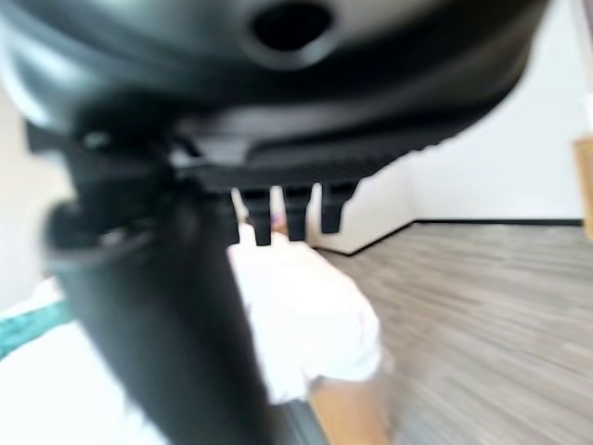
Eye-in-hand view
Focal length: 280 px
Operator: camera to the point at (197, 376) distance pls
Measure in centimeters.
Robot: It's roughly 6.8 centimeters from the lens.
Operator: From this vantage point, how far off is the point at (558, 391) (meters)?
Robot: Its depth is about 0.697 meters.
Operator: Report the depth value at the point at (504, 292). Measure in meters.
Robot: It's roughly 1.121 meters from the lens.
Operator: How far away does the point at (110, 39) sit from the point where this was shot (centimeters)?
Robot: Roughly 4.7 centimeters.
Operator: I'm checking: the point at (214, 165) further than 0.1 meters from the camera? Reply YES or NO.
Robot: NO.
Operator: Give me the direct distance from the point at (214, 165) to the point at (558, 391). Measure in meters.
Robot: About 1.040 meters apart.
